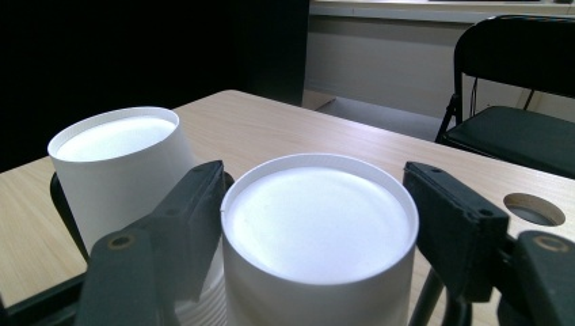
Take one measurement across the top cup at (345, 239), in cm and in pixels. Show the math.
Physical size ≈ 4.5 cm
Opposite edges: (224, 239), (415, 239)
Size in pixels = 415 − 224 = 191 px
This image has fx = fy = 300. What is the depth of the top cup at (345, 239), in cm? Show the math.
Depth = focal length × physical size ÷ size in pixels = 300 × 4.5 ÷ 191 = 7.1 cm
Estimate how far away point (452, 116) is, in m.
1.008
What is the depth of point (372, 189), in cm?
8.8
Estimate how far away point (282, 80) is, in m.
1.374
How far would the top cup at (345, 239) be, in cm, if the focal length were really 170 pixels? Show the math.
Depth = focal length × physical size ÷ size in pixels = 170 × 4.5 ÷ 191 = 4.0 cm
